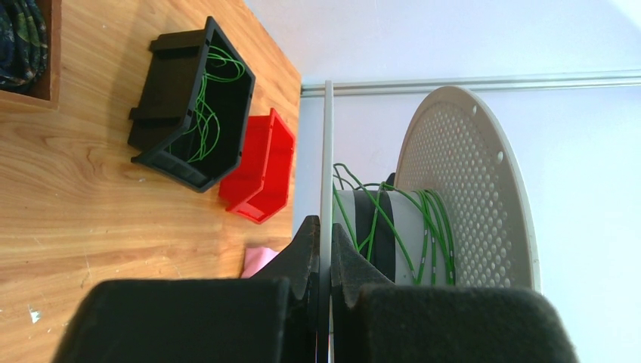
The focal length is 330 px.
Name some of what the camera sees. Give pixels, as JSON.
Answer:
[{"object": "cables", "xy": [437, 227]}]

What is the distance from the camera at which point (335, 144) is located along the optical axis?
95.7 centimetres

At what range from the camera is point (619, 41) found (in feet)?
2.249

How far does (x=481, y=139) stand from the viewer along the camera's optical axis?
0.445ft

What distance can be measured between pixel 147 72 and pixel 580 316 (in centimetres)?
104.0

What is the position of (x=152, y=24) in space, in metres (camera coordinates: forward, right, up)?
(0.386, -0.208, 0.192)

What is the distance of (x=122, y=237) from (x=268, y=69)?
47.8 cm

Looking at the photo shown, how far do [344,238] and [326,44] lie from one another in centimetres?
71.1

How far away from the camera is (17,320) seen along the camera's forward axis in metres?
0.260

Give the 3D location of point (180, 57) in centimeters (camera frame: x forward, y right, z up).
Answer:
(37.2, -16.8, 14.6)

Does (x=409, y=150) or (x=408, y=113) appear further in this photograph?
(x=408, y=113)

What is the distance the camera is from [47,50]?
0.768ft

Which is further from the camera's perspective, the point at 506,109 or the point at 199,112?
the point at 506,109

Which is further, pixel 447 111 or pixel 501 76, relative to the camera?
pixel 501 76

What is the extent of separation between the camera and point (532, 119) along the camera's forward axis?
0.861 m

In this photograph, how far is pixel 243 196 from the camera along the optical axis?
1.684 feet

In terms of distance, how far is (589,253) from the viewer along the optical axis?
2.644ft

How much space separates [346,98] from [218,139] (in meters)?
0.584
